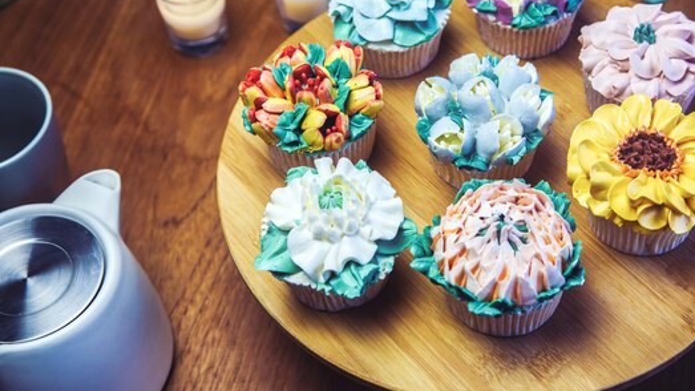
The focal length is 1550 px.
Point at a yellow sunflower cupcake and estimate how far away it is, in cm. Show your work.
Pixel: (645, 173)
Edge pixels: (593, 115), (693, 226)
Span in the image = √((693 − 593)² + (226 − 115)²) = 149 px
True span ≈ 7.5 cm
Distance = focal length × true span ÷ span in the image = 1550 × 7.5 ÷ 149 = 78.0 cm
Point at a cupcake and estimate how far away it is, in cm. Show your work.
Pixel: (501, 254)
Edge pixels: (411, 266), (580, 242)
Span in the image = √((580 − 411)² + (266 − 242)²) = 171 px
True span ≈ 8.3 cm
Distance = focal length × true span ÷ span in the image = 1550 × 8.3 ÷ 171 = 75.2 cm
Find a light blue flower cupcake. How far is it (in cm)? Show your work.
Pixel: (483, 119)
Edge pixels: (423, 141), (549, 92)
Span in the image = √((549 − 423)² + (141 − 92)²) = 135 px
True span ≈ 7.0 cm
Distance = focal length × true span ÷ span in the image = 1550 × 7.0 ÷ 135 = 80.4 cm
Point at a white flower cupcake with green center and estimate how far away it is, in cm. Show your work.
Pixel: (334, 233)
Edge pixels: (291, 287), (382, 176)
Span in the image = √((382 − 291)² + (287 − 176)²) = 144 px
True span ≈ 7.1 cm
Distance = focal length × true span ÷ span in the image = 1550 × 7.1 ÷ 144 = 76.4 cm
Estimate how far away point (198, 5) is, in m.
0.966
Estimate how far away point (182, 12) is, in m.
0.971
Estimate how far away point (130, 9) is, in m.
1.027
